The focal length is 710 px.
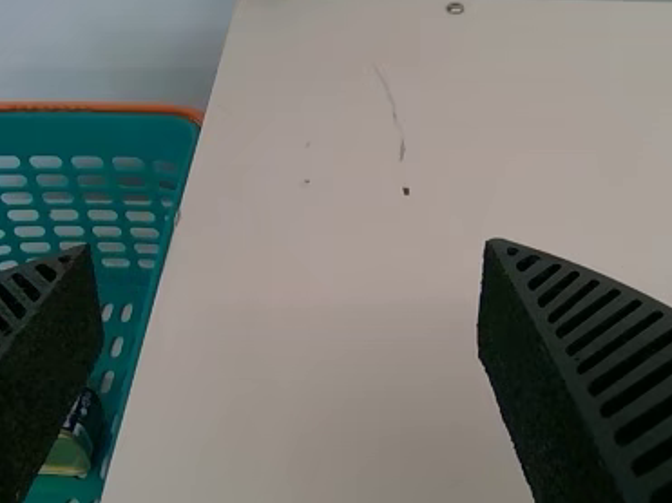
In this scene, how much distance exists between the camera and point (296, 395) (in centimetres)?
32.0

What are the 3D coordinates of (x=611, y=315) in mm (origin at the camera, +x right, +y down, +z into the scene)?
(40, 9, 102)

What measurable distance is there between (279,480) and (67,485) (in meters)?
0.30

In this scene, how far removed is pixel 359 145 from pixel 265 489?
0.22m

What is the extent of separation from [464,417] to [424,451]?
0.99 inches

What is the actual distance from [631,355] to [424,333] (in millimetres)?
249

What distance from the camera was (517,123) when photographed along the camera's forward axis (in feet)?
1.47

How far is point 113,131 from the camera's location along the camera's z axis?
21.02 inches

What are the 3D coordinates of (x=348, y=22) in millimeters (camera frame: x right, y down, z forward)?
(9, -171, 528)

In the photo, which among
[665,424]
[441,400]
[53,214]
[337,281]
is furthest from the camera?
[53,214]

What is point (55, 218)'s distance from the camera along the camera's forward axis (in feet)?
1.94

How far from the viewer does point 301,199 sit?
404mm

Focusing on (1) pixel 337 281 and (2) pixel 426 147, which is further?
(2) pixel 426 147

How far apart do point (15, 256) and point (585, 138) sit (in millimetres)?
477

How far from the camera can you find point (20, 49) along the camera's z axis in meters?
0.67

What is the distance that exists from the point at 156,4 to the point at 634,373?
2.016ft

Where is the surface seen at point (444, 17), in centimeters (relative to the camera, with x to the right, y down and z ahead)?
(8.2, -17.7, 53.3)

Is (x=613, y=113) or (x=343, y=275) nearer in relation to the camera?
(x=343, y=275)

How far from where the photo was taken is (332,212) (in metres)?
0.40

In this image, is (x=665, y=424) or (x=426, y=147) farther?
(x=426, y=147)

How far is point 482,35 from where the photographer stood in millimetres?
516

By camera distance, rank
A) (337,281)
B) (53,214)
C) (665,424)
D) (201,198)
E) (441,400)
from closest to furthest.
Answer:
(665,424)
(441,400)
(337,281)
(201,198)
(53,214)

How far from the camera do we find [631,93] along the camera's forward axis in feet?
1.54
